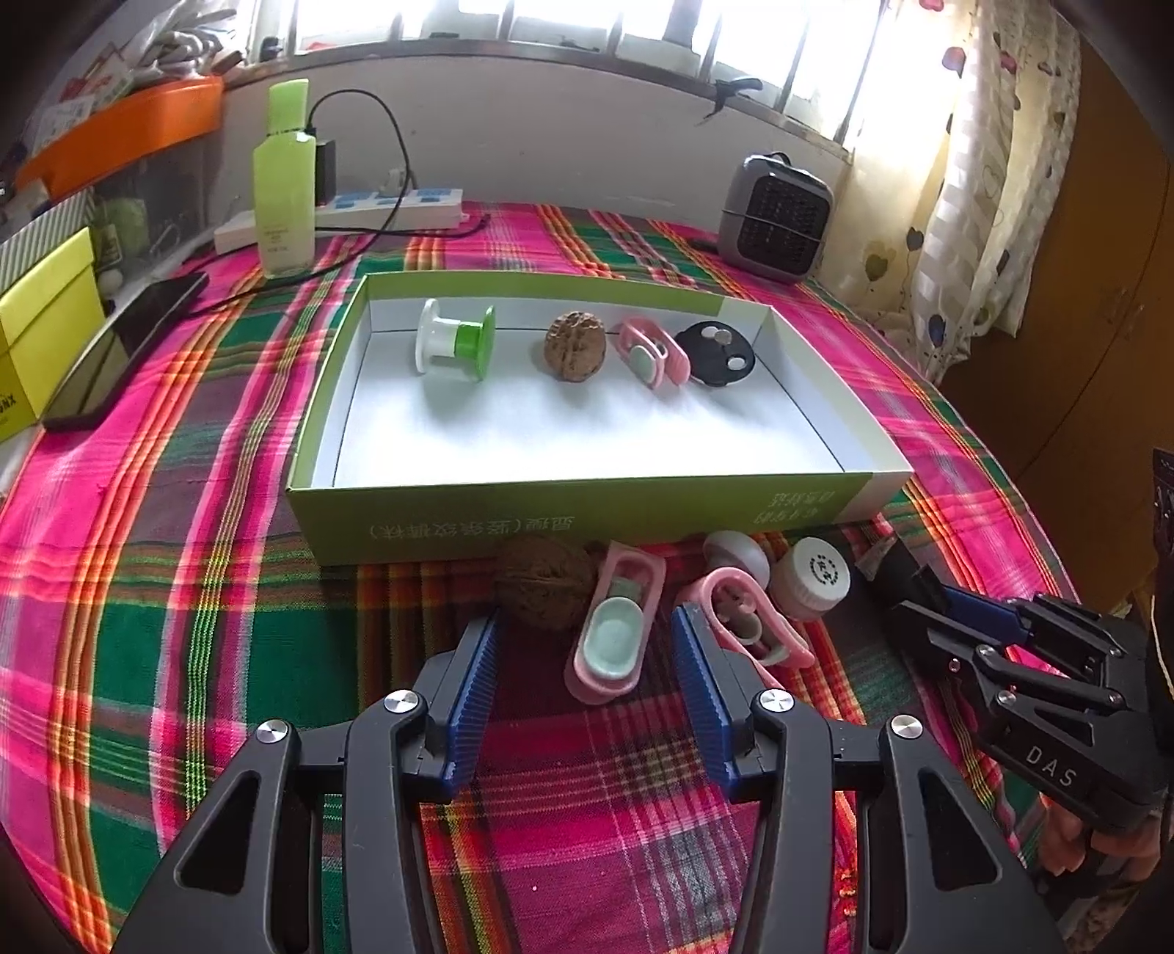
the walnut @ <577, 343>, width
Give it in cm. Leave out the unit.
2.8

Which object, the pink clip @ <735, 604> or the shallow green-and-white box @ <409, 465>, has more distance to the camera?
shallow green-and-white box

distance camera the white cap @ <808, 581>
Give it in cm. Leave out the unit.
13.9

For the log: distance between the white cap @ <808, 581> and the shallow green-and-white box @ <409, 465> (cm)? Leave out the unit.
14.9

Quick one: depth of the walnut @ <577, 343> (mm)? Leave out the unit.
194

